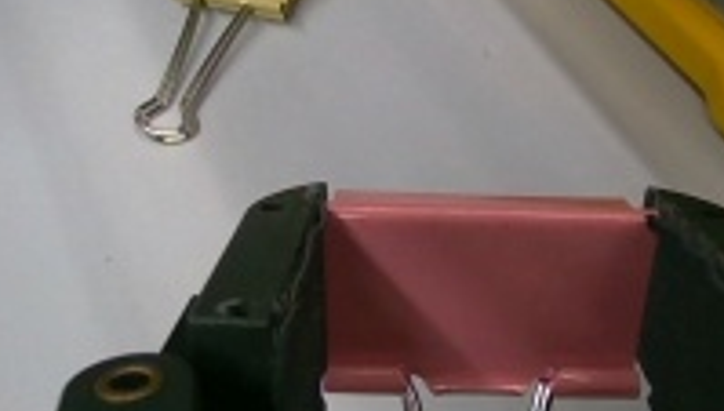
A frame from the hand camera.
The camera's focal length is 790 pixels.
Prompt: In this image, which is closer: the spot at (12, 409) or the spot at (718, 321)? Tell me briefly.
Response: the spot at (718, 321)

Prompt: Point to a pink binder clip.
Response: (482, 289)

